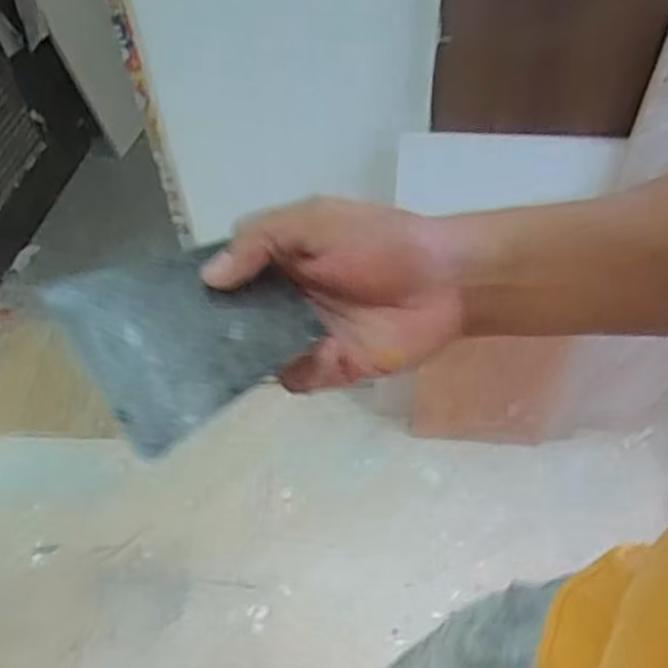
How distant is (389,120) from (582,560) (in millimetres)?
935

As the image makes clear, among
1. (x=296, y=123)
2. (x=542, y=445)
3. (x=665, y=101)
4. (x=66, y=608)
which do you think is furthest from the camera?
(x=542, y=445)

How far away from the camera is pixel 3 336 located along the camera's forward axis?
1876 millimetres

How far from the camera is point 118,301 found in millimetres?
324

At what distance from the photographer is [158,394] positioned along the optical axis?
290mm

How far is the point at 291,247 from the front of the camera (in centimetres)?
32.8

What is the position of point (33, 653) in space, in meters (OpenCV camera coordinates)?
(-0.570, 0.605, 1.343)

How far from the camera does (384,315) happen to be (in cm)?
34.6

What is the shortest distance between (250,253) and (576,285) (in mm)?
162

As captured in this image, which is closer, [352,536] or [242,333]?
[242,333]

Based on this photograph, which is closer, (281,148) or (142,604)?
(281,148)

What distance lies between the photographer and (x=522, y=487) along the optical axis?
4.986 feet

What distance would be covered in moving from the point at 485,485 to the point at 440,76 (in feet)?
2.87

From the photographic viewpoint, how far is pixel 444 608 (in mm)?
1371

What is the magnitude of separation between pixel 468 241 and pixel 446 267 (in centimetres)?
2.0

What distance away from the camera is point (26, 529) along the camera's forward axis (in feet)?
4.99

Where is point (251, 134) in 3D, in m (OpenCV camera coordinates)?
(-0.134, -0.324, 1.152)

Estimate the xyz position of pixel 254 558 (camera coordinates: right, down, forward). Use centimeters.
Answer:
(-16.4, 46.4, 146.1)

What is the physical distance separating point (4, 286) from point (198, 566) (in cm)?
99.4

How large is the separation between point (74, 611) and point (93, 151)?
152.8 cm

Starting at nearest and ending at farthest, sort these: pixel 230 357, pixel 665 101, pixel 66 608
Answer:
1. pixel 230 357
2. pixel 665 101
3. pixel 66 608

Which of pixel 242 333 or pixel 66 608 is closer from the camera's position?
pixel 242 333

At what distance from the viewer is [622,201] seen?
36.7 centimetres
